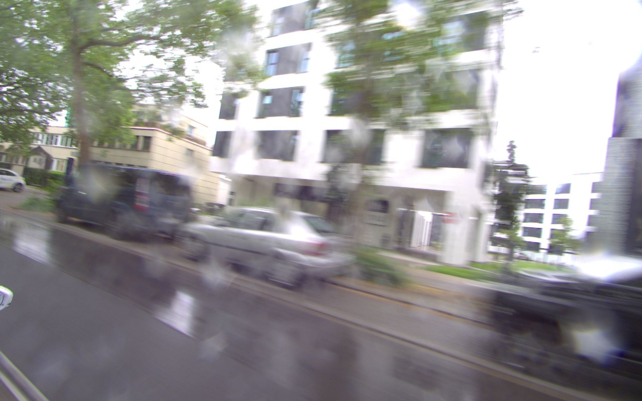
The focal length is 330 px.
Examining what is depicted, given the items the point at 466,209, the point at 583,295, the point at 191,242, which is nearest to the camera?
the point at 583,295

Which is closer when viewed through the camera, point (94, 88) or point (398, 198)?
point (94, 88)

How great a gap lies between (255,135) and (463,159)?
1530 centimetres

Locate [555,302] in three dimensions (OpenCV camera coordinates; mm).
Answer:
(2633, 1015, 3721)

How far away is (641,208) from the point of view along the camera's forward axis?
13395 mm

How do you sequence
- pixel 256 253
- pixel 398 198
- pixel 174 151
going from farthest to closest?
pixel 174 151, pixel 398 198, pixel 256 253

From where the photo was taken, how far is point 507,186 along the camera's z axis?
12740 mm

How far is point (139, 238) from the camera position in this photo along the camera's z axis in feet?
32.4

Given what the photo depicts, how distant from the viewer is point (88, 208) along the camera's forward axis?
9761mm

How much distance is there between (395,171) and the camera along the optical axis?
18928 millimetres

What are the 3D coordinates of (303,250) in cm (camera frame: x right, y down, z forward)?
(-36, 74, 614)

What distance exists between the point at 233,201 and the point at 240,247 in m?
23.5

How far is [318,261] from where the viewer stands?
6122 millimetres

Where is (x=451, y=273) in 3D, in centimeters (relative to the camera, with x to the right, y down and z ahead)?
(489, 232, 1250)

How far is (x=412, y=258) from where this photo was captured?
18.3 metres

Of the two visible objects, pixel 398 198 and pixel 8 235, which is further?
pixel 398 198

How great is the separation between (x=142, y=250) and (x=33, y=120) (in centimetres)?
3042

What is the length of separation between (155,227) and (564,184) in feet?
261

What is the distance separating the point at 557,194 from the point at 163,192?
79.8 m

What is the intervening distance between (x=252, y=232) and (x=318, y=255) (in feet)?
5.01

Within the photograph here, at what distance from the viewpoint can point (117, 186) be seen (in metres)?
9.01

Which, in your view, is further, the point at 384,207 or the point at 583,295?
the point at 384,207

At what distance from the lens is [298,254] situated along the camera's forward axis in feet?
20.2
